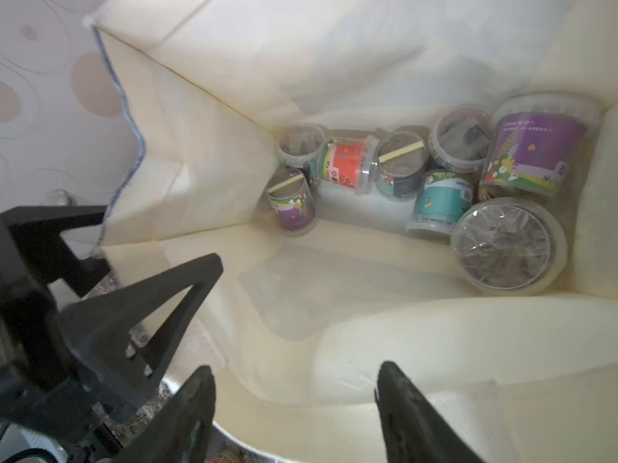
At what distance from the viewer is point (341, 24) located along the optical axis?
18.2 cm

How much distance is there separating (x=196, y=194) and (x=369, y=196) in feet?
0.782

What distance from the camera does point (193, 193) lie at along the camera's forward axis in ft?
0.656

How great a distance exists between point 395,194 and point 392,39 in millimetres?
174

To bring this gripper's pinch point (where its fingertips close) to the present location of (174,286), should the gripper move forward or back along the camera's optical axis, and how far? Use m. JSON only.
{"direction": "forward", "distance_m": 0.035}

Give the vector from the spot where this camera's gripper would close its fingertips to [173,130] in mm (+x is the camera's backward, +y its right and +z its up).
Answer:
(-79, -90, 115)

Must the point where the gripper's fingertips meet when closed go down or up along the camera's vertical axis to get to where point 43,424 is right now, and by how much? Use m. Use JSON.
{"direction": "down", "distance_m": 0.024}

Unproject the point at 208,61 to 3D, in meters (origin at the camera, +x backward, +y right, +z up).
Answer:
(-0.187, -0.075, 0.117)

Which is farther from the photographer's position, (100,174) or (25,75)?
(100,174)

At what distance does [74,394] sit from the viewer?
4.15 inches

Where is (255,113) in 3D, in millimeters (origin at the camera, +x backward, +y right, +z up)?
(-277, -58, 119)

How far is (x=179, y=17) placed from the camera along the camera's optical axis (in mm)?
149

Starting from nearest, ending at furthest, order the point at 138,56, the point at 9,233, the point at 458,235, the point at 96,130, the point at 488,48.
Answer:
the point at 9,233
the point at 138,56
the point at 488,48
the point at 458,235
the point at 96,130

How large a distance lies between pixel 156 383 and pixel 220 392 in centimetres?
4.3

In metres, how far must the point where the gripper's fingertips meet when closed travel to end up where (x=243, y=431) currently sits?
0.083

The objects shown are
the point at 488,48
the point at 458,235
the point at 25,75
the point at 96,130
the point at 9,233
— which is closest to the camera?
the point at 9,233

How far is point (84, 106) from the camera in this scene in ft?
1.505

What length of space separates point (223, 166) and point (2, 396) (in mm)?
186

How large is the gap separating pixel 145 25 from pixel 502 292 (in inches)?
12.37

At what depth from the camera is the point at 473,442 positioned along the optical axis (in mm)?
119

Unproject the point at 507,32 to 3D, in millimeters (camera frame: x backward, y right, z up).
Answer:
(-181, 133, 125)

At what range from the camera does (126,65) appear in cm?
14.6

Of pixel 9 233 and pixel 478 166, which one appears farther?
pixel 478 166

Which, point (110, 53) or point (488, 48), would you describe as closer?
point (110, 53)

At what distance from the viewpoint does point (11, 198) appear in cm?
41.0

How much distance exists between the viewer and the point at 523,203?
222 millimetres

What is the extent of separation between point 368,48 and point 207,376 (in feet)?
0.753
